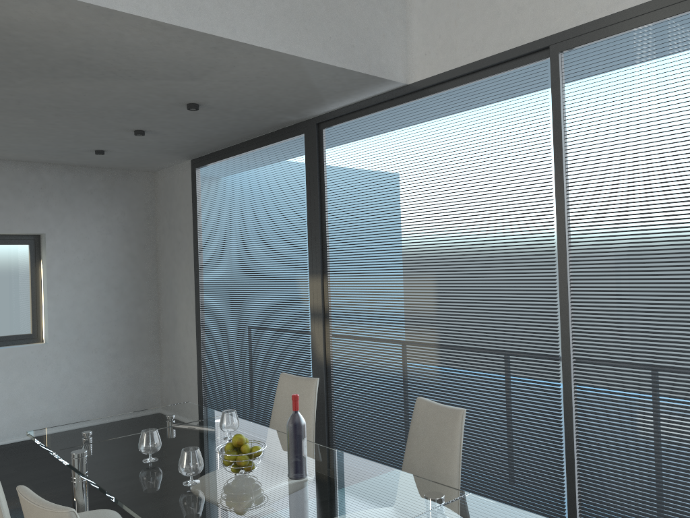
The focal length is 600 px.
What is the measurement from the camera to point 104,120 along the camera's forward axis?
4396 mm

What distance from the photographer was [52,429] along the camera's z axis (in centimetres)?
324

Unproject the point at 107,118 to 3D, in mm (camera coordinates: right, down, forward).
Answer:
(-1725, -1021, 4340)

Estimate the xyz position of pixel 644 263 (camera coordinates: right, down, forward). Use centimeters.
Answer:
(135, 2, 269)

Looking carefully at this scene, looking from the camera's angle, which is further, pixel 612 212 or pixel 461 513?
pixel 612 212

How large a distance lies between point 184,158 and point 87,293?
175cm

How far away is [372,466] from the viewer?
246 centimetres

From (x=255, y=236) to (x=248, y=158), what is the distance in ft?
2.28

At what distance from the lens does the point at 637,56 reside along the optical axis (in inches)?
107

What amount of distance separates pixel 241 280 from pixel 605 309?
130 inches

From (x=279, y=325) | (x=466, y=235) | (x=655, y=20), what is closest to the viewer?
(x=655, y=20)

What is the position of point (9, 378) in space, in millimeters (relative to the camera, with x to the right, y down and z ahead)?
(-3207, 1138, 5716)

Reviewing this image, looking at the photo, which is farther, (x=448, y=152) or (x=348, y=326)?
(x=348, y=326)

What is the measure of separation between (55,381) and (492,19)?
5.24 metres

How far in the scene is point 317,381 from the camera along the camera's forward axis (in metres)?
3.24

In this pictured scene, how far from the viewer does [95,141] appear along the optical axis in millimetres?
5068

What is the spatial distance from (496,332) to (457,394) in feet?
1.62

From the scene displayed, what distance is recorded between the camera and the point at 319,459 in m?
2.57

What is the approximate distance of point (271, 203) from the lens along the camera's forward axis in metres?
4.99

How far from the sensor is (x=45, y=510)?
157 centimetres

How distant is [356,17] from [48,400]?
4.79 m

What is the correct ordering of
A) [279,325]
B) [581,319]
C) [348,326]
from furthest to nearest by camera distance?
[279,325] > [348,326] > [581,319]

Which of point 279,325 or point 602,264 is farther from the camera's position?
point 279,325
